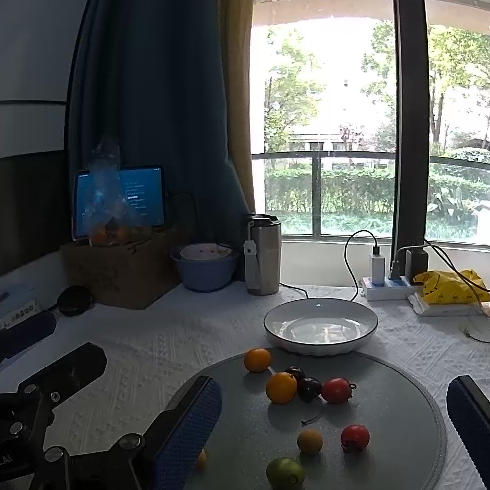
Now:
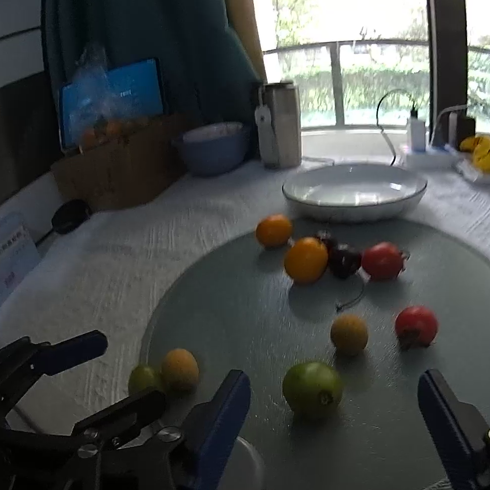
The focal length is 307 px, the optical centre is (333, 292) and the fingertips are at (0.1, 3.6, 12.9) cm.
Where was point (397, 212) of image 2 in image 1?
[352, 348]
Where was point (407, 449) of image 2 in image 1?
out of view
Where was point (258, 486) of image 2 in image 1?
out of view
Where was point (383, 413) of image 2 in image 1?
[331, 489]
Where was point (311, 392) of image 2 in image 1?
[285, 475]
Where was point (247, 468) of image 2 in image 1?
out of view
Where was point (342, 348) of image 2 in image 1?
[305, 450]
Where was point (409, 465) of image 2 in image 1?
out of view
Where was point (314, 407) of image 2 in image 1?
[286, 483]
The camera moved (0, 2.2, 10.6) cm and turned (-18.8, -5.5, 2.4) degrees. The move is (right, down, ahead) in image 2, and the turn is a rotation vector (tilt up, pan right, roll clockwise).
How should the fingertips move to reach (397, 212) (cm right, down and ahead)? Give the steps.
Match in image 1: (352, 348)
Lens distortion: too large to triangulate
Depth: about 31.5 cm
Right of the camera: about 6.9 cm
Down from the camera: about -8.5 cm
Offset = (right, down, depth) - fingertips = (6.9, -8.5, 31.5) - (0.1, 3.6, 12.9) = (6.8, -12.1, 18.6) cm
Between the fingers? no
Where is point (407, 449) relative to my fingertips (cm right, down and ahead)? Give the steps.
Match in image 1: out of view, so can't triangulate
Depth: about 14.3 cm
Right of the camera: about 3.9 cm
Down from the camera: about 8.3 cm
Offset = (right, down, depth) - fingertips = (3.9, 8.3, 14.3) - (0.1, 3.6, 12.9) = (3.8, 4.7, 1.4) cm
Between the fingers? no
